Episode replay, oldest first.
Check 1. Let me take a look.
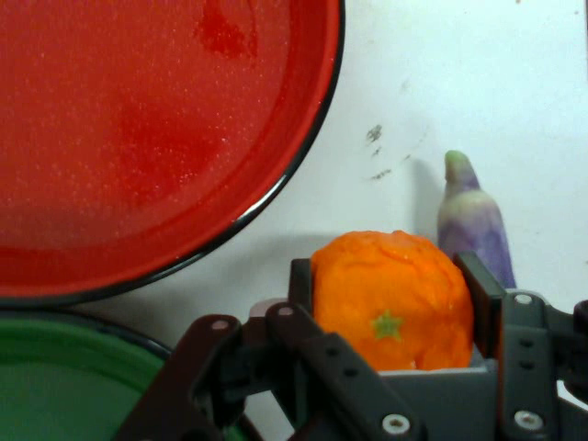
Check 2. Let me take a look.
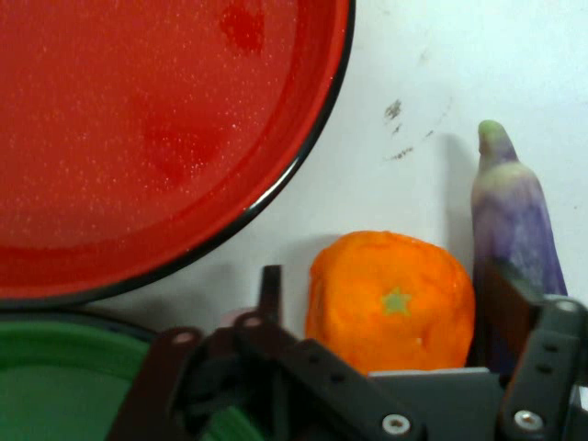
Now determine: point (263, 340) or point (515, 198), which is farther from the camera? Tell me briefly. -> The farther one is point (515, 198).
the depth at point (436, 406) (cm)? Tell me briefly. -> The depth is 10.6 cm.
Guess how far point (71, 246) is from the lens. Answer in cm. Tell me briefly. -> Estimated at 22.5 cm.
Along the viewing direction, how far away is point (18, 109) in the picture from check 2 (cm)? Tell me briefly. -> Maybe 23.6 cm.
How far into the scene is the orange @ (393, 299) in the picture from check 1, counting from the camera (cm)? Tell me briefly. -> I'd estimate 16.7 cm.
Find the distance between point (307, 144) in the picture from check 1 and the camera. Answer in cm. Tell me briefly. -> I'd say 22.1 cm.
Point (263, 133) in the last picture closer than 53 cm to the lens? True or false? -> True
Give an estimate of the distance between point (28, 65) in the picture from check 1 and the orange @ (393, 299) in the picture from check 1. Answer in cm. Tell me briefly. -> I'd say 19.2 cm.
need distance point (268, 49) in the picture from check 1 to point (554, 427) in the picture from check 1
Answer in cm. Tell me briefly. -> That's roughly 20.7 cm.
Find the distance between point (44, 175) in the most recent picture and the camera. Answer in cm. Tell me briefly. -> Looks like 23.1 cm.
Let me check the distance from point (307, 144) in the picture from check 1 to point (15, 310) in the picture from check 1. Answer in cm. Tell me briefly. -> Somewhere around 13.0 cm.
